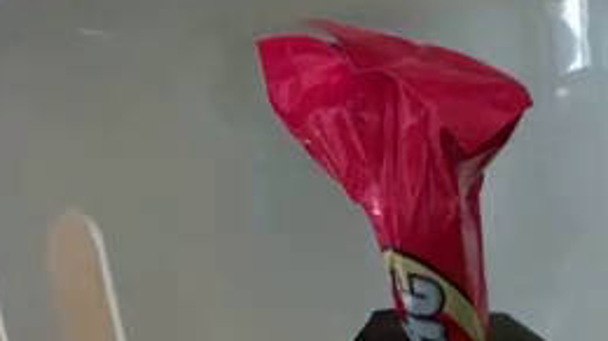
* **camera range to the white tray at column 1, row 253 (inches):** 4.7
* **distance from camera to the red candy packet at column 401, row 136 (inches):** 3.5
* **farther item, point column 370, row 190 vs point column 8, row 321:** point column 8, row 321
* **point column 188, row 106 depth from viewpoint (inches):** 7.7
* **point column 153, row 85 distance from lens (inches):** 7.8
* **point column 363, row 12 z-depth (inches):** 7.3
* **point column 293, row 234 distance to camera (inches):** 7.6
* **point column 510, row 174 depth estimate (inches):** 7.2
